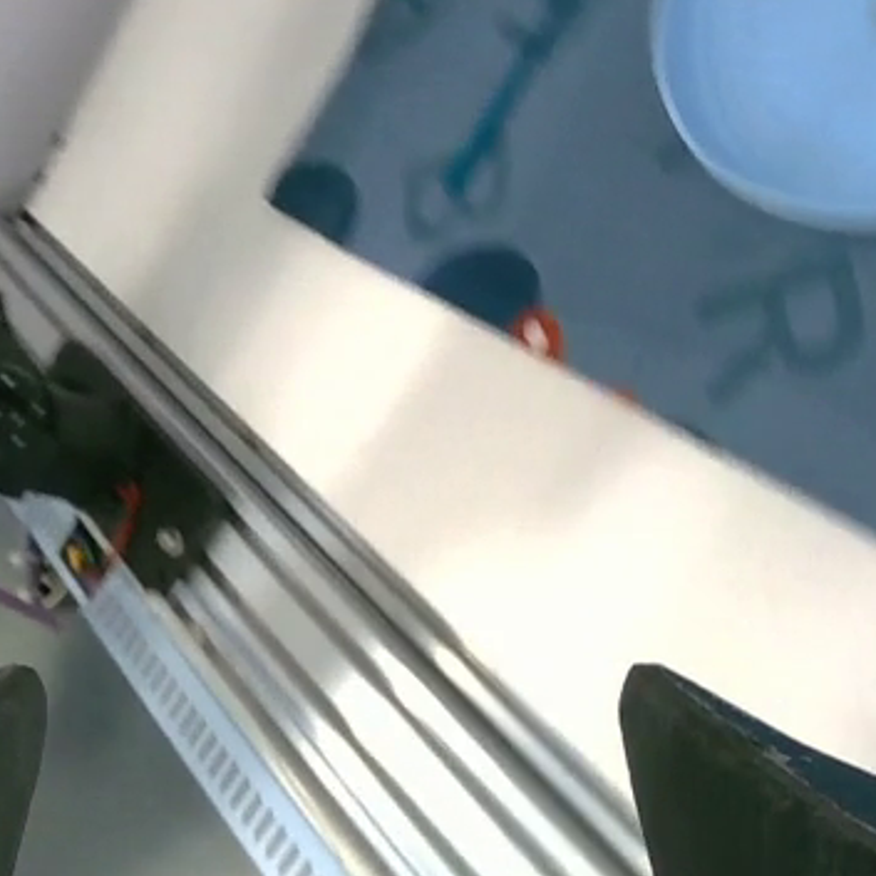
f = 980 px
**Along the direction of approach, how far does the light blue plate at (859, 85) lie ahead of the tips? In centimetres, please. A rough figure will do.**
27 cm

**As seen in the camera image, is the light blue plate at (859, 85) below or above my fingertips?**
above

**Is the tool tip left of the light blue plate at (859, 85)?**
yes

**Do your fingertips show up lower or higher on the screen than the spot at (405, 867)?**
higher

